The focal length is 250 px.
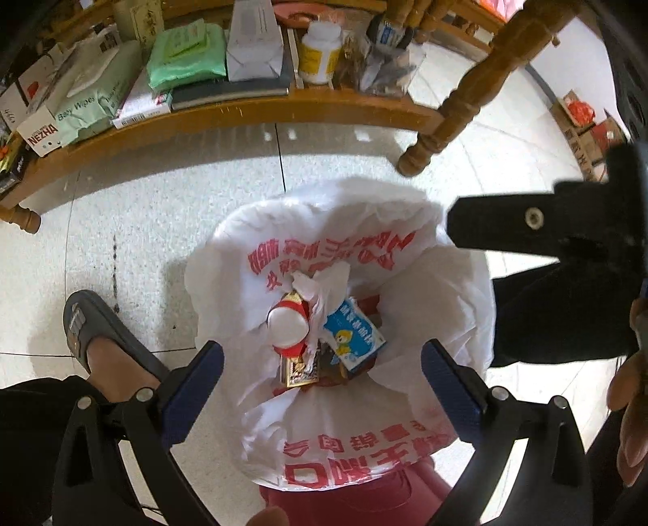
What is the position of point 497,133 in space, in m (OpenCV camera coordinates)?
(0.608, -0.480, 0.603)

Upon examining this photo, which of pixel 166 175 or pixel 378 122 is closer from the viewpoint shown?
pixel 378 122

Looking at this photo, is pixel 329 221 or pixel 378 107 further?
pixel 378 107

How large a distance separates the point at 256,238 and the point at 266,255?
2.8 centimetres

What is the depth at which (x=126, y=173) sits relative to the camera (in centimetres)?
36.3

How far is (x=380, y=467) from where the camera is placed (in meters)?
0.149

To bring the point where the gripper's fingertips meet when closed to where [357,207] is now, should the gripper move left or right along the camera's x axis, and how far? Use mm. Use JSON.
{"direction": "right", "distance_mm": 27}

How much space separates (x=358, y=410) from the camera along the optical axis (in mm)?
248

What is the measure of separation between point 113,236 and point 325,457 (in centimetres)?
48.5

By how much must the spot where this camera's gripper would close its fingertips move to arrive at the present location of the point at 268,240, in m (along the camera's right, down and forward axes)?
(-0.045, -0.061, 0.075)

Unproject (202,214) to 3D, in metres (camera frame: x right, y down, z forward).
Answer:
(-0.203, -0.098, 0.382)

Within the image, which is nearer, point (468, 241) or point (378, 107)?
point (468, 241)

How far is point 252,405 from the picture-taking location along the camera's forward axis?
0.192 meters

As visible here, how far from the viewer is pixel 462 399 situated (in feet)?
0.225

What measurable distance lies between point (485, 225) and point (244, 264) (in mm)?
177

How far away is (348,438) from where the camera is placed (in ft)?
0.658

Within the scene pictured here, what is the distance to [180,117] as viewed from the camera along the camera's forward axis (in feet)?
0.745

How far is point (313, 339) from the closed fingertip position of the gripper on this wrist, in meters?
0.162

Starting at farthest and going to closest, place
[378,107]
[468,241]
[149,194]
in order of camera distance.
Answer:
[149,194] > [378,107] > [468,241]

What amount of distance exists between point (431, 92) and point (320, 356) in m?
0.800

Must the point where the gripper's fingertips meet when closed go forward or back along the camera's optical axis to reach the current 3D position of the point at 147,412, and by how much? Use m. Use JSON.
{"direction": "back", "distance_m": 0.076}

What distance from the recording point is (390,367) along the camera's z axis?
0.885 ft

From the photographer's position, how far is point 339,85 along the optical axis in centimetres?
27.0

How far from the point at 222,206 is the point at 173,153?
0.576 feet

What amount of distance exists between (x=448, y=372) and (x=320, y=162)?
17.23 inches

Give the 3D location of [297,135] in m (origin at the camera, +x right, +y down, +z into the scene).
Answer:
(-0.049, -0.272, 0.441)

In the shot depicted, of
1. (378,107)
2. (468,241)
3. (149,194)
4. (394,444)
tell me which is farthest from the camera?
(149,194)
